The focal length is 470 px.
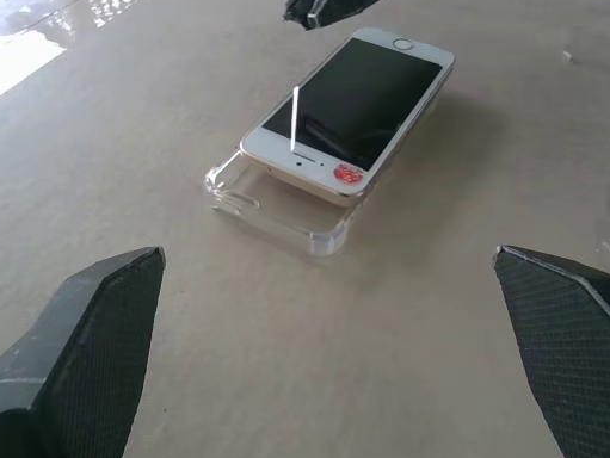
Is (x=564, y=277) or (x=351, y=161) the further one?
(x=351, y=161)

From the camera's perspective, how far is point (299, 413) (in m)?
0.137

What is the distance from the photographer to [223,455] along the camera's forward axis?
0.421 ft

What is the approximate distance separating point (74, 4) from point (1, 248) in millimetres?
199

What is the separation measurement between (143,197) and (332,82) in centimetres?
10.0

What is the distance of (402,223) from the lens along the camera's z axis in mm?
187

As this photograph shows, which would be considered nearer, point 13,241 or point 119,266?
point 119,266

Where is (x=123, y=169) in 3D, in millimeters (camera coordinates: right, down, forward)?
(-78, -25, 198)

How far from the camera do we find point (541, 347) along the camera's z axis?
87 mm

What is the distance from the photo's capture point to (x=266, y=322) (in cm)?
15.6

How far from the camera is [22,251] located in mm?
168

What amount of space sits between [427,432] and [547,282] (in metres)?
0.070

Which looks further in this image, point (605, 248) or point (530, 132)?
point (530, 132)

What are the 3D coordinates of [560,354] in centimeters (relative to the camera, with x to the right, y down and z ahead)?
(4.3, 2.2, 8.1)

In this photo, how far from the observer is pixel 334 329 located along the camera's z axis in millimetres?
155

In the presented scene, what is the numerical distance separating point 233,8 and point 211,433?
0.258 metres

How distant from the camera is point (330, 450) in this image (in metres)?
0.130

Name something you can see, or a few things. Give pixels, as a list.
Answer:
- clear plastic phone case (264, 204)
